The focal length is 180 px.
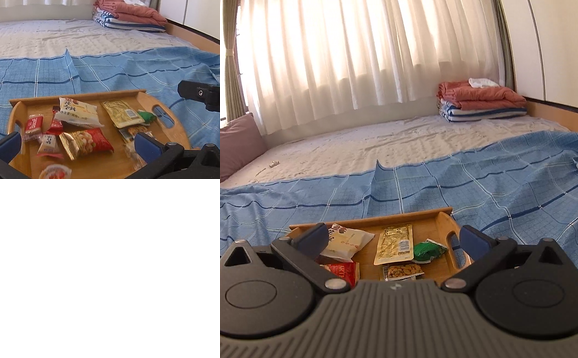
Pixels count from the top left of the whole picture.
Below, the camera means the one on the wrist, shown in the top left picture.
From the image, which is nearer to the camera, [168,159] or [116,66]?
[168,159]

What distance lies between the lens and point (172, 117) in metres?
0.403

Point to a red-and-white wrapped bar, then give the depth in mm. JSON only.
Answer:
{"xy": [33, 128], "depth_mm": 300}

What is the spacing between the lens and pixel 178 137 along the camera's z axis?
0.366 metres

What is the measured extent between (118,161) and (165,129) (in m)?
0.151

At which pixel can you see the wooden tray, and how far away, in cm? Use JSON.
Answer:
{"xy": [178, 130], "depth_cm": 37.5}

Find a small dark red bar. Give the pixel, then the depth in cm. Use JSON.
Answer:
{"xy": [56, 123], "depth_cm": 32.9}

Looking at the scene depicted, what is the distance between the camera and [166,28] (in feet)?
4.890

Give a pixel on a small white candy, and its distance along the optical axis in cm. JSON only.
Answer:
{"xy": [48, 142], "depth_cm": 28.0}

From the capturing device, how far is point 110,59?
2.467 ft

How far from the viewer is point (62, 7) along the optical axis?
4.592ft

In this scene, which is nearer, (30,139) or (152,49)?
(30,139)

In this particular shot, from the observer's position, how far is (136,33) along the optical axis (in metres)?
1.229

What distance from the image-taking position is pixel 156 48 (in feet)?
2.974

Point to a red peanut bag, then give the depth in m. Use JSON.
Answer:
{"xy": [87, 142], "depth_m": 0.289}

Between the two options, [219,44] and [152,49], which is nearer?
[152,49]

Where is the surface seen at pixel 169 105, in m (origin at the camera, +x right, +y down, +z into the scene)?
(0.168, 0.043, 0.477)

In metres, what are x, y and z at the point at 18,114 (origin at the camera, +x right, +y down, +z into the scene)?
(-0.187, 0.053, 0.328)

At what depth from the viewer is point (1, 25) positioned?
45.00 inches

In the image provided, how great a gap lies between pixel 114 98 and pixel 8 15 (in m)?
1.327

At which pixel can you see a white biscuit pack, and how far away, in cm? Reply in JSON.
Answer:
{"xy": [78, 113], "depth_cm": 32.9}

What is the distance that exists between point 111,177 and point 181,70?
0.620m

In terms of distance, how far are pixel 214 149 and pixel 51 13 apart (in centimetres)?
158.8
